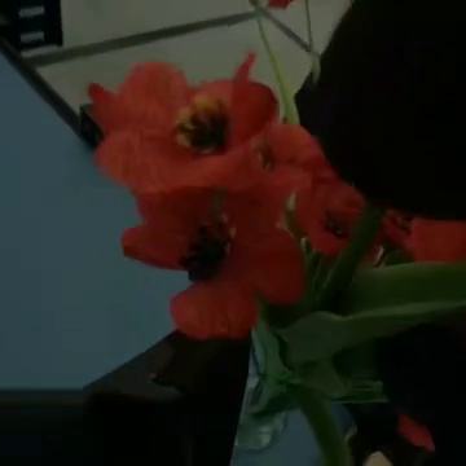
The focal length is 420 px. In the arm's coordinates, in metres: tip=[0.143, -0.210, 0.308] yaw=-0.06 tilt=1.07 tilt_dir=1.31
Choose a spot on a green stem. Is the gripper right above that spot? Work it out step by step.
Green stem: at (363, 237)
Going straight down, the gripper lands at: (331, 310)
Offset right in the picture ~ -0.008 m, ignoring height (the point only appears right of the landing spot because of the viewpoint)
Offset up in the picture ~ -0.002 m
Picture right, in the arm's axes = (cos(yaw), sin(yaw)) = (cos(-0.06), sin(-0.06)) = (0.998, -0.060)
Picture up, in the arm's axes = (-sin(yaw), cos(yaw)) = (0.060, 0.998)
Move = offset right * picture right + offset up * picture up = -0.008 * (0.998, -0.060) + (-0.002) * (0.060, 0.998) = (-0.008, -0.002) m
New position = tip + move = (0.143, -0.210) + (-0.008, -0.002) = (0.135, -0.212) m
Distance to move = sqrt((-0.008)**2 + (-0.002)**2) = 0.008 m
Lined up (within 0.02 m)? 0.008 < 0.02, so yes
